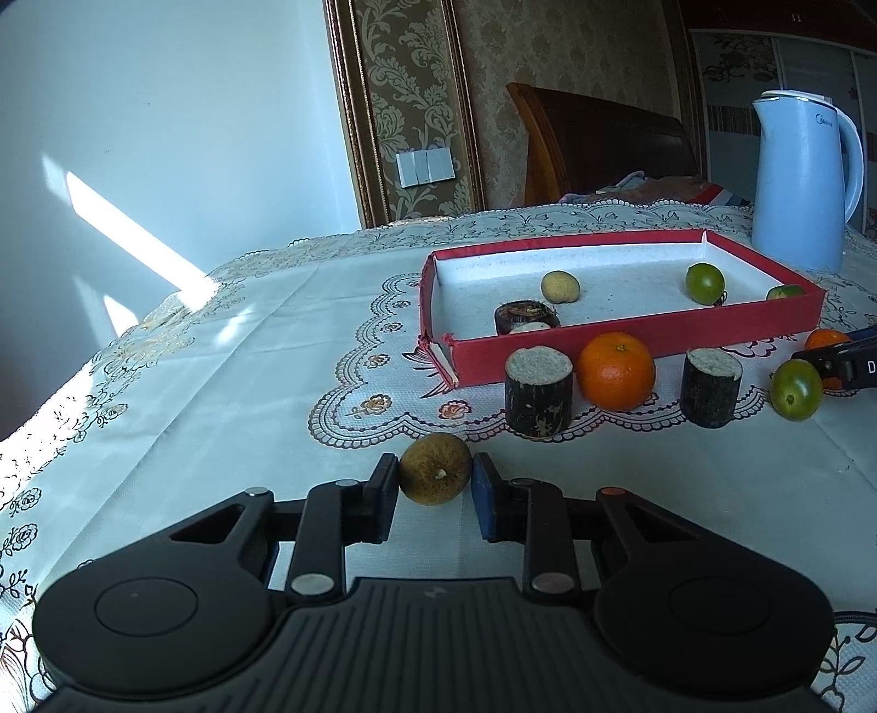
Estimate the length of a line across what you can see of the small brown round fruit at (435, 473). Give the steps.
Actual span ~ 2.7 cm
Endpoints: (435, 433), (435, 504)
Span in pixels = 504 - 433 = 71 px
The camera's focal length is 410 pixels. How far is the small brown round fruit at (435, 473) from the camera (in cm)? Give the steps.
Distance from the camera = focal length * actual span / span in pixels = 410 * 2.7 / 71 = 15.6 cm
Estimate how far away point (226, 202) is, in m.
0.771
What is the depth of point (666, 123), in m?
1.821
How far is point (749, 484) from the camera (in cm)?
13.7
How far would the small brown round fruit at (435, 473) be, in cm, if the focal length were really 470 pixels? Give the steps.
Distance from the camera = focal length * actual span / span in pixels = 470 * 2.7 / 71 = 17.9 cm
